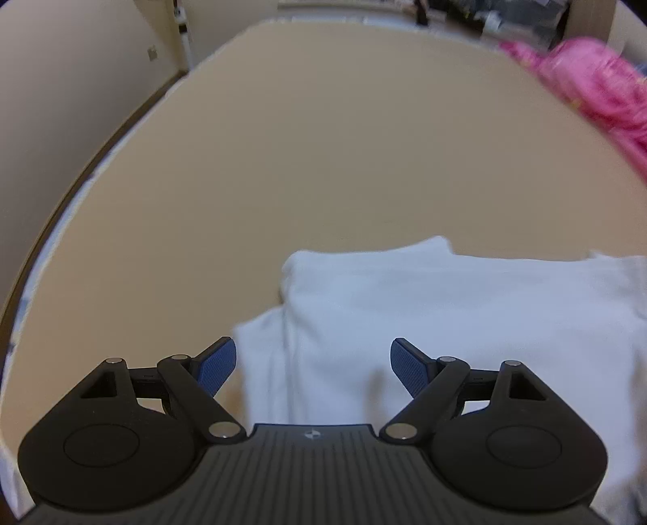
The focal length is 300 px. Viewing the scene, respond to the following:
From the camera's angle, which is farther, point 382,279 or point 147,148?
point 147,148

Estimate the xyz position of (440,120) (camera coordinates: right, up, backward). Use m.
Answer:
(0.247, 0.308, -0.519)

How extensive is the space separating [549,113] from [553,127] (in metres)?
0.13

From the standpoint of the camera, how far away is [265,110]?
0.53 metres

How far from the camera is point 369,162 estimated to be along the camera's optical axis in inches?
17.06

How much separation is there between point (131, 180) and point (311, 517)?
54.0 cm

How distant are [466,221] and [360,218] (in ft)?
0.47

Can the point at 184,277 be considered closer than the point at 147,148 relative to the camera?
Yes

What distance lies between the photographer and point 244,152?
451mm

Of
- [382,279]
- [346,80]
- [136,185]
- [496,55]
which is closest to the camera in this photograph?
[382,279]

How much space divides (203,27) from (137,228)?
189.8cm

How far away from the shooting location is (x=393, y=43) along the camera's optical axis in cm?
83.2

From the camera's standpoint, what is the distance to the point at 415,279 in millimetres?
299

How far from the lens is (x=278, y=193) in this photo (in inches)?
15.64

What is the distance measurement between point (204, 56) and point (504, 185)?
2058 mm

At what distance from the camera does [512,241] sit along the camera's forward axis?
13.52 inches

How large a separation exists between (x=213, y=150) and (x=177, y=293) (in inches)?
10.63

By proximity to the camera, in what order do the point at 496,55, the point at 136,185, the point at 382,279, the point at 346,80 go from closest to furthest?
the point at 382,279
the point at 136,185
the point at 346,80
the point at 496,55

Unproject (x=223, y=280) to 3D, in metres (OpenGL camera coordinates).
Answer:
(-0.106, -0.009, -0.326)

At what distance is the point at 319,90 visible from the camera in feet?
1.88

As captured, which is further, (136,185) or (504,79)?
(504,79)

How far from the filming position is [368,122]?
0.50 m

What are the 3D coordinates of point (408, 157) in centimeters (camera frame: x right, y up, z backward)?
(14.3, 18.3, -44.1)
